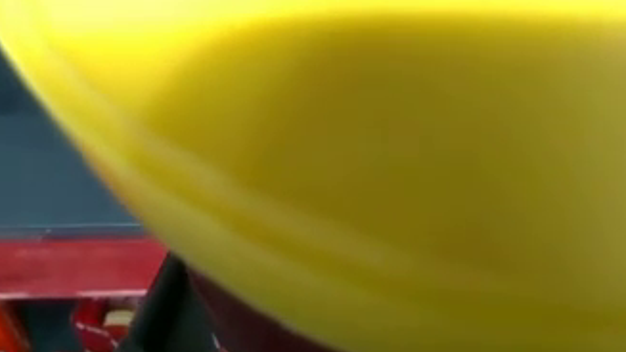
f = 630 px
In camera coordinates, the spot at pixel (98, 287) has a depth of 42 cm.
In this image, the depth of the spot at pixel (12, 180) is roughly 44 cm.
The estimated depth of the spot at pixel (115, 263) from the camera is 42 cm.
